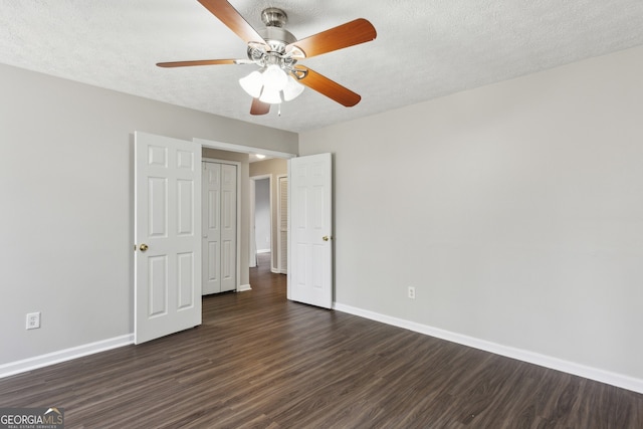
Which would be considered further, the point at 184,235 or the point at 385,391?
the point at 184,235

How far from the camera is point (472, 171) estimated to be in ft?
10.3

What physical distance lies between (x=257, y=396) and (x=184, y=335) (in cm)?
150

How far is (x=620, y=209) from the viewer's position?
2396 mm

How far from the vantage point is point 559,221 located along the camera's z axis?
265 centimetres

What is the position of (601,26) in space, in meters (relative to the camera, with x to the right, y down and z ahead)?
(1.78, -1.20, 2.07)

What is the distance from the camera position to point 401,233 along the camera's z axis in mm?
3672

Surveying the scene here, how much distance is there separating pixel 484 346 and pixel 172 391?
8.83ft

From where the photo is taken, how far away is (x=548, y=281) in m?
2.70

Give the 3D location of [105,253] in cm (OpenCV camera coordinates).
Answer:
(-203, 37, 305)

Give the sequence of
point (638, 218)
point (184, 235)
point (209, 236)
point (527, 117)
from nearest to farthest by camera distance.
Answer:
point (638, 218), point (527, 117), point (184, 235), point (209, 236)

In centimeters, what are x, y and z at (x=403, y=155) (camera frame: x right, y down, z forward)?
(92, -67, 366)

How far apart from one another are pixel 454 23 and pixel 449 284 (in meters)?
2.33

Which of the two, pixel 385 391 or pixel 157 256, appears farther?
pixel 157 256

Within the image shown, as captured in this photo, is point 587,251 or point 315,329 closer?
point 587,251

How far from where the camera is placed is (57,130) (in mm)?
2797

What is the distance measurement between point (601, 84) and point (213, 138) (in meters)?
3.66

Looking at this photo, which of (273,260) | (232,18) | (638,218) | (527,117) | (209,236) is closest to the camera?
(232,18)

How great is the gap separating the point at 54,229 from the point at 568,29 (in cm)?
415

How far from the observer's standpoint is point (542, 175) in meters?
2.73

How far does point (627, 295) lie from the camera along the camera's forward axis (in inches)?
93.5

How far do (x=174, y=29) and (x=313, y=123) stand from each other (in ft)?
7.59

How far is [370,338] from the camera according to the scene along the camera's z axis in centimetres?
332
